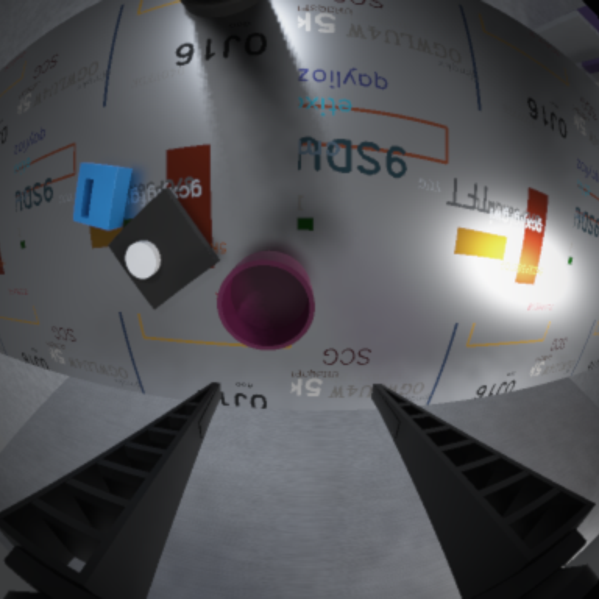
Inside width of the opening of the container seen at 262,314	0.073 m
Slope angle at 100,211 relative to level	0°
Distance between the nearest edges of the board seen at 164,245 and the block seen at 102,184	0.006 m
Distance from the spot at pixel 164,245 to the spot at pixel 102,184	0.089 m
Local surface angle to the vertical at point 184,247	90°
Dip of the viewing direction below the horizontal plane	68°
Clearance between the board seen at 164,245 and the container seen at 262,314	0.015 m
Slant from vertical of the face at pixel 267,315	90°
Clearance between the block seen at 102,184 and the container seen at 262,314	0.127 m
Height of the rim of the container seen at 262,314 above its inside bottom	0.031 m
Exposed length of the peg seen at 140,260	0.009 m
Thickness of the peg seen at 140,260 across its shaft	0.035 m
